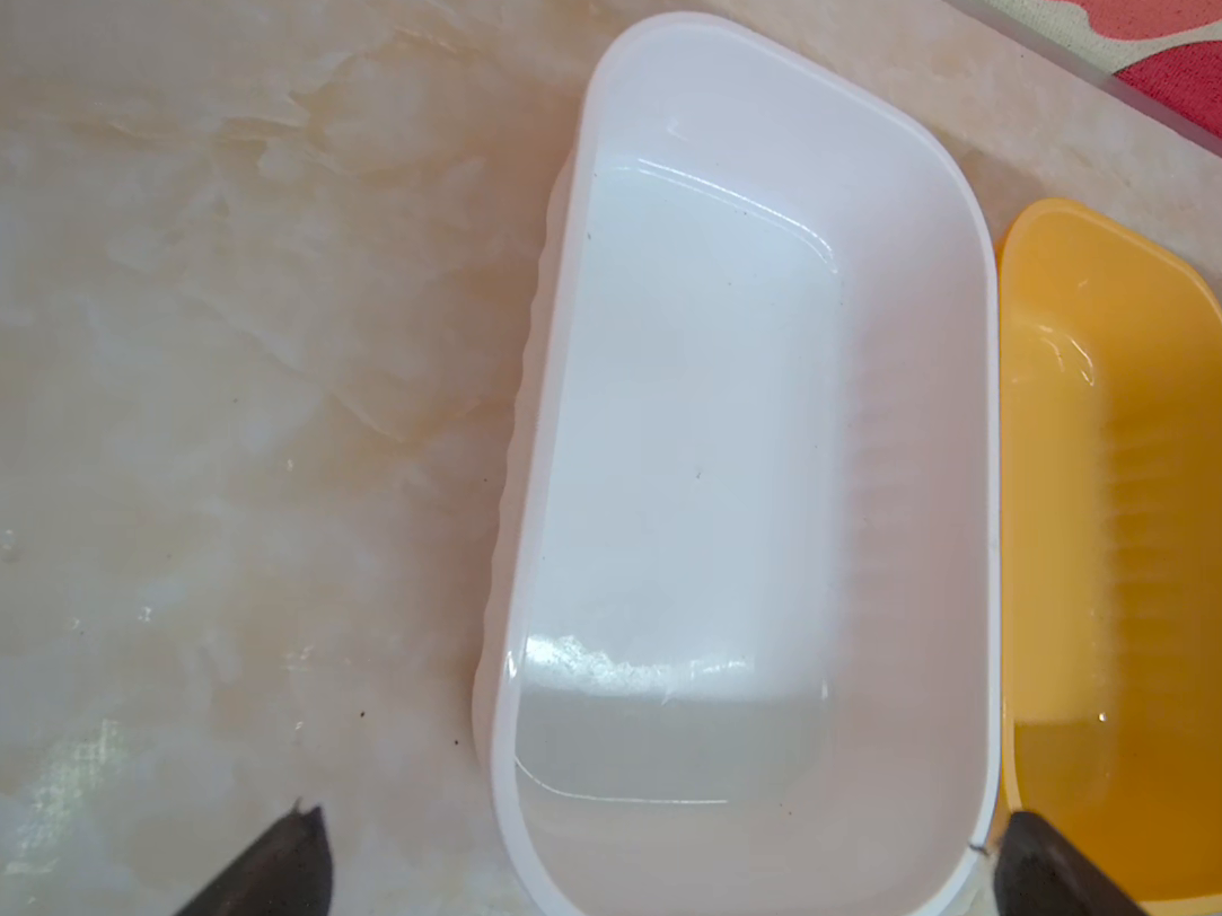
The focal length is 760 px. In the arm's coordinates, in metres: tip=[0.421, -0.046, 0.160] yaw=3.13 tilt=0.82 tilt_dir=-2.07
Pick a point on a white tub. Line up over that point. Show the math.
White tub: pixel (743, 478)
Going straight down, the gripper lands at: (484, 749)
Error right in the picture ≈ 0.109 m
Error up in the picture ≈ 0.072 m
Picture right, in the arm's axes = (cos(yaw), sin(yaw)) = (cos(3.13), sin(3.13)) = (-1.000, 0.012)
Picture up, in the arm's axes = (-sin(yaw), cos(yaw)) = (-0.012, -1.000)
Move = error right × picture right + error up × picture up = 0.109 × (-1.000, 0.012) + 0.072 × (-0.012, -1.000) = (-0.110, -0.071) m
New position = tip + move = (0.421, -0.046) + (-0.110, -0.071) = (0.311, -0.117) m
Length of the move = √((-0.110)² + (-0.071)²) = 0.131 m
Lined up already (within 0.02 m)? 0.131 ≥ 0.02, so no
